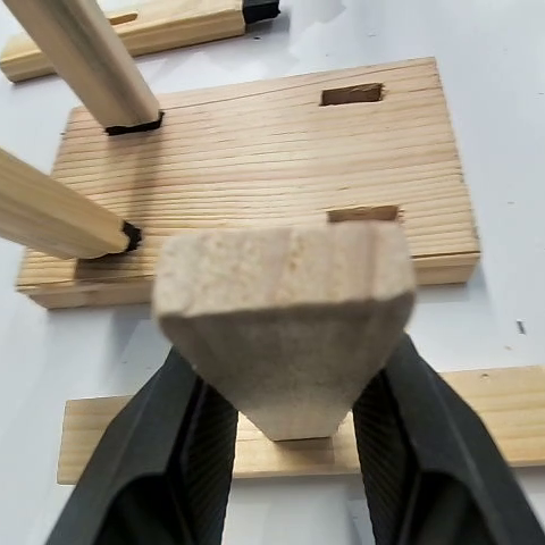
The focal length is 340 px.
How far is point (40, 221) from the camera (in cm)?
13.2
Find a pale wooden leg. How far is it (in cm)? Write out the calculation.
Location: (73, 33)
Edges: (61, 75), (115, 34)
Apparent size = √((115 - 61)² + (75 - 34)²) = 68 px
Physical size ≈ 3.5 cm
Distance from the camera = focal length · physical size / apparent size = 340 · 3.5 / 68 = 17.5 cm
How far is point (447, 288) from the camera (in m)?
0.17
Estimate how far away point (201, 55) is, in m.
0.26
